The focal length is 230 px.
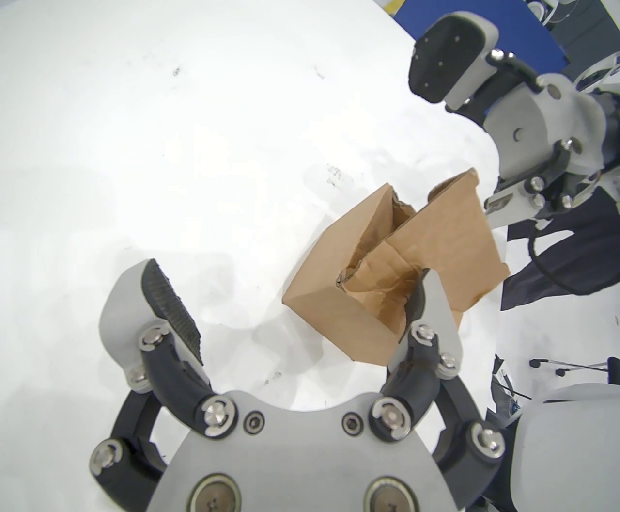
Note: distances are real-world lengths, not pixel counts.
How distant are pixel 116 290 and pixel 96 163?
5.04 inches

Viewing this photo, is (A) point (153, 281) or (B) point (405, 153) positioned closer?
(A) point (153, 281)

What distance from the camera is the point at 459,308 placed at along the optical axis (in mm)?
140

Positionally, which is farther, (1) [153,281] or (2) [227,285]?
(2) [227,285]

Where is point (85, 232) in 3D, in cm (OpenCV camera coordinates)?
(-13.3, -1.7, 13.6)

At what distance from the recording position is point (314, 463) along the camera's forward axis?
0.049m

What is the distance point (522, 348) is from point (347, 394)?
198.8 centimetres

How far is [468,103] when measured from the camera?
0.165m

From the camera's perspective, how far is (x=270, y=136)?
214 millimetres

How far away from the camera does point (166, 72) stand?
18.6 cm

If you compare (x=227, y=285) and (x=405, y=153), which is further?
(x=405, y=153)

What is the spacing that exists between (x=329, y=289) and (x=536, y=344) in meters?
2.297

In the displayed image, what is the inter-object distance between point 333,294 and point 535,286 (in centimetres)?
112.6

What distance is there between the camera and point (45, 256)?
0.410ft

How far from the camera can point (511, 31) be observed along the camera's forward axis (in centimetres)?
74.4

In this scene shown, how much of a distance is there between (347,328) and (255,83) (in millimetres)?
243

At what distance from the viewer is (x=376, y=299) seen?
4.51 inches

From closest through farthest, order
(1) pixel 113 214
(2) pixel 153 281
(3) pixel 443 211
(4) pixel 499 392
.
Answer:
1. (2) pixel 153 281
2. (3) pixel 443 211
3. (1) pixel 113 214
4. (4) pixel 499 392

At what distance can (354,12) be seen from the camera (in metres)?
0.346

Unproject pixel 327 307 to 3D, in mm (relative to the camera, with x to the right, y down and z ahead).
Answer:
(16, 28, 139)

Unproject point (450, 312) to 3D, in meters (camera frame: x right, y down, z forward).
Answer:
(0.060, 0.021, 0.091)

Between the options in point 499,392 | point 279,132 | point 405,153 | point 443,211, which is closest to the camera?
point 443,211

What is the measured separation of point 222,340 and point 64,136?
17.4 centimetres
